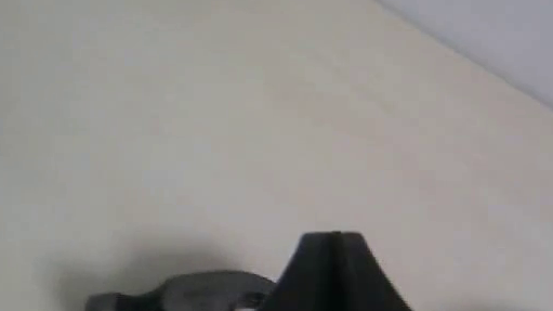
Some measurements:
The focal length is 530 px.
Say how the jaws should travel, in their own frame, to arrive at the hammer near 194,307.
Left: 6.5 centimetres / down: 9.4 centimetres / forward: 10.5 centimetres.
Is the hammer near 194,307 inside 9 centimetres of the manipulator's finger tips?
No.
